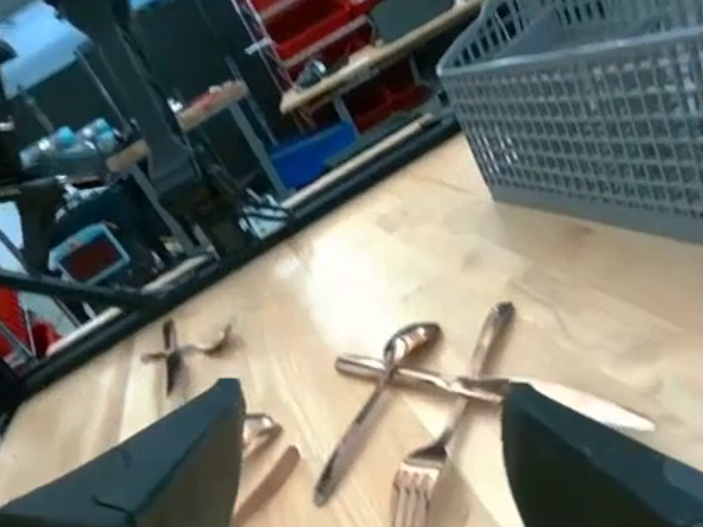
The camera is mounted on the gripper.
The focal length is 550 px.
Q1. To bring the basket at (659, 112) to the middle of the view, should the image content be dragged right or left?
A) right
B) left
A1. B) left

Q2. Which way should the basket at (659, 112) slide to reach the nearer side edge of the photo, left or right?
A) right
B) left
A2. A) right

